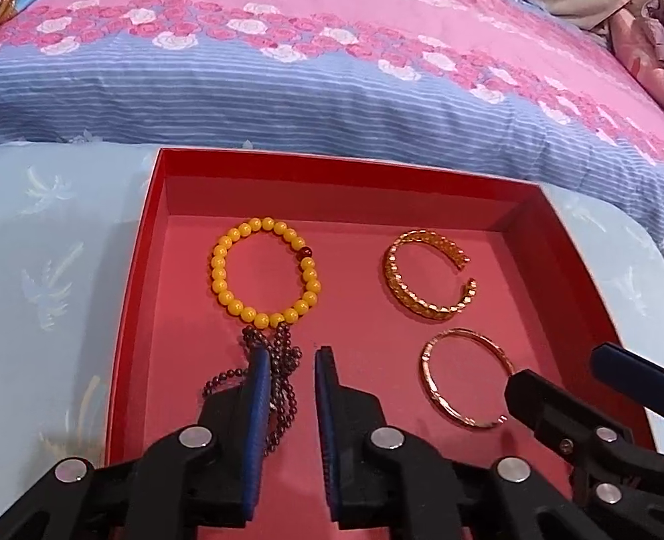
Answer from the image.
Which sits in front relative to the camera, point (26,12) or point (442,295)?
Point (442,295).

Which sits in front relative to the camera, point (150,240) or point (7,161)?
Point (150,240).

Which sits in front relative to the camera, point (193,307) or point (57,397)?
Point (57,397).

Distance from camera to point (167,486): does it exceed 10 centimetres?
No.

